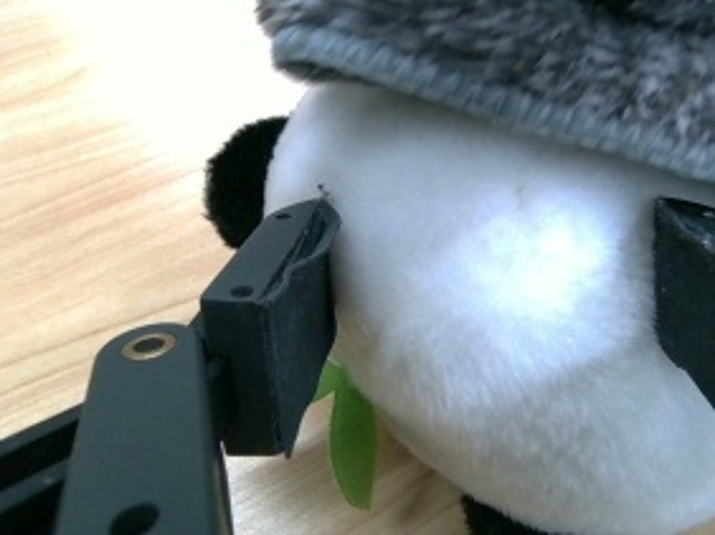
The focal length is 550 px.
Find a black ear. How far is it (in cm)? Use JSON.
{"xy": [237, 173], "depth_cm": 13.6}
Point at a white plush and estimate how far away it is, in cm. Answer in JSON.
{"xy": [498, 351], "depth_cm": 8.0}
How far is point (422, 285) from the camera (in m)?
0.082
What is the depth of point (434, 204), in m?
0.084
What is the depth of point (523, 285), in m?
0.081
